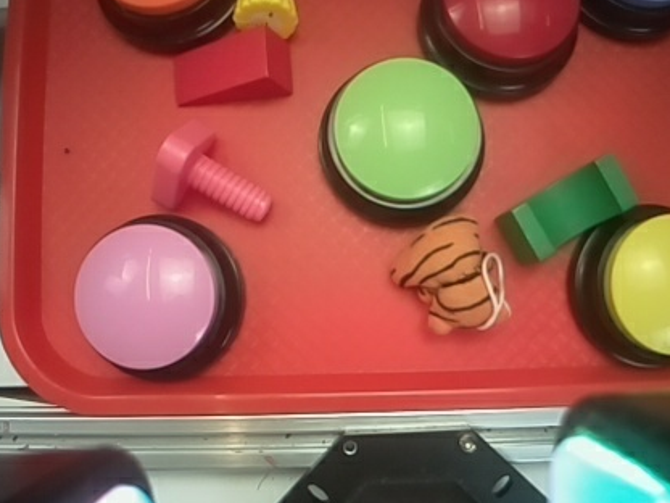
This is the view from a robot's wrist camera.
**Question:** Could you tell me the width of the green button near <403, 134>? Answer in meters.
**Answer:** 0.08 m

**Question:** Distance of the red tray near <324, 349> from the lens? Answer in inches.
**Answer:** 11 in

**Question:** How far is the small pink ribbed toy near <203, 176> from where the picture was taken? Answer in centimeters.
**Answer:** 26 cm

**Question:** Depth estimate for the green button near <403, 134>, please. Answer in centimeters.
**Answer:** 25 cm

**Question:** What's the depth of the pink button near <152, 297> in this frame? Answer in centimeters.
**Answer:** 25 cm

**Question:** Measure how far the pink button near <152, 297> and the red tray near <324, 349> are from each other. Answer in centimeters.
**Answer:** 9 cm

